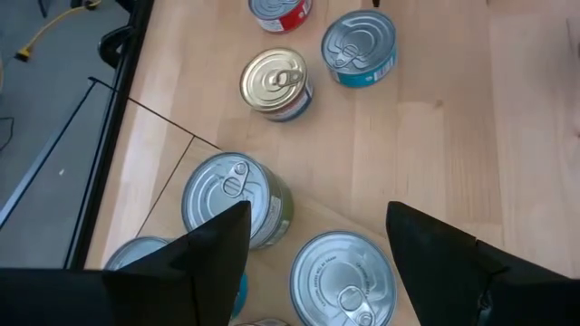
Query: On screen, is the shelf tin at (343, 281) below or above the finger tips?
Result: below
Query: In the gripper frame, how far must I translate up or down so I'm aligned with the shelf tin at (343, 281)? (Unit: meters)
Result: 0.110 m down
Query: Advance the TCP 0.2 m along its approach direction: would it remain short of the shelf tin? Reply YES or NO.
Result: NO
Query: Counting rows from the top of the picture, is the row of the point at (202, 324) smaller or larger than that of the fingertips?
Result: larger
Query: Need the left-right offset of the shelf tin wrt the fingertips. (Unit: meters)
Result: 0.029 m right
